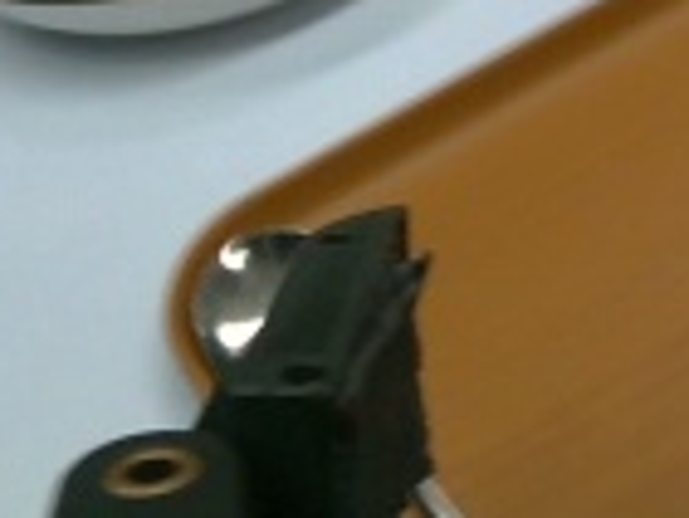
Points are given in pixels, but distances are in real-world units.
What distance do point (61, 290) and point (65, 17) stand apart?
0.284 ft

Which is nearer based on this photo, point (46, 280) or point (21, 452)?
point (21, 452)

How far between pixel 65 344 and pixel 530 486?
0.393 ft

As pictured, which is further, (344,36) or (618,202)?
(344,36)

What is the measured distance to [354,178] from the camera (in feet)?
0.863

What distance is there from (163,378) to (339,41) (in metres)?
0.123

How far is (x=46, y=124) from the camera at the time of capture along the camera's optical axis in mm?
326

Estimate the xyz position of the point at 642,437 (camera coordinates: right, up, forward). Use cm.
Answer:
(5.7, -3.4, 19.8)

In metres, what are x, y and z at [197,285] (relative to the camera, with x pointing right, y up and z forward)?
(-0.030, -0.006, 0.229)

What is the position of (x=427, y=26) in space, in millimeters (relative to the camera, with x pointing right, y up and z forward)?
(25, 68, 311)

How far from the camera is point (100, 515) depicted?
70mm

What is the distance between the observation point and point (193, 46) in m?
0.335

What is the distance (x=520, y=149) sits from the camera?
0.262 meters

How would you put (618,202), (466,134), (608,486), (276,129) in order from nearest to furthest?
1. (608,486)
2. (618,202)
3. (466,134)
4. (276,129)

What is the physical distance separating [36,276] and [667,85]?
0.548 feet

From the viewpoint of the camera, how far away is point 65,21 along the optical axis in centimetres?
31.7

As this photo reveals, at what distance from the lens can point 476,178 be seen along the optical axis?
0.259 m

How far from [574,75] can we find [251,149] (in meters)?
0.089

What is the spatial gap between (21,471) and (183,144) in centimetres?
10.3

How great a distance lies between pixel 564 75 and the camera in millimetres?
274

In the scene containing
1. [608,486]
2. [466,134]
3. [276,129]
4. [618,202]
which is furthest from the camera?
[276,129]

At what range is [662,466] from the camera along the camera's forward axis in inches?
7.59

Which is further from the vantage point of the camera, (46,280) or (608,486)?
(46,280)
